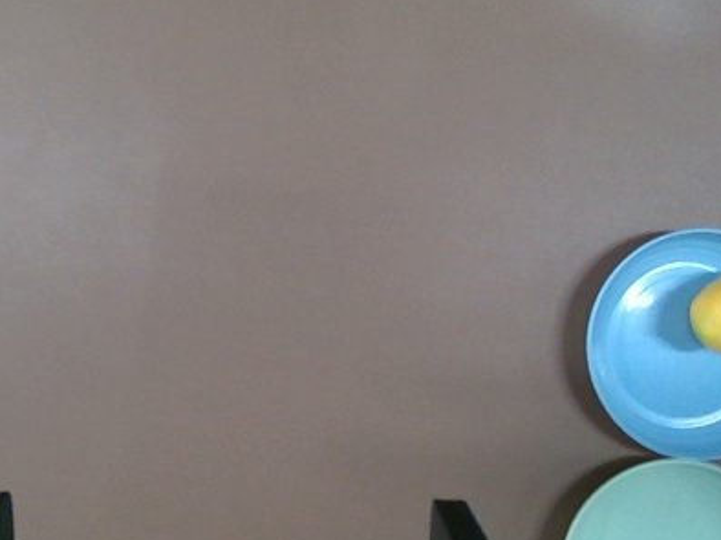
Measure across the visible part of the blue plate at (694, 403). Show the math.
Physical size ≈ 19.4 cm
Opposite edges: (700, 229), (700, 458)
Size in pixels = 458 − 229 = 229 px
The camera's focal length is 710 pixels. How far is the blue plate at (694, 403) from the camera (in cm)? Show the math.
Depth = focal length × physical size ÷ size in pixels = 710 × 19.4 ÷ 229 = 60.1 cm
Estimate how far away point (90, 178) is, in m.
0.614
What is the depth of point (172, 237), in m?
0.614
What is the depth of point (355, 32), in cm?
61.7
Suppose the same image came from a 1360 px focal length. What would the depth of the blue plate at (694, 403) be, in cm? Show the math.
Depth = focal length × physical size ÷ size in pixels = 1360 × 19.4 ÷ 229 = 115.2 cm
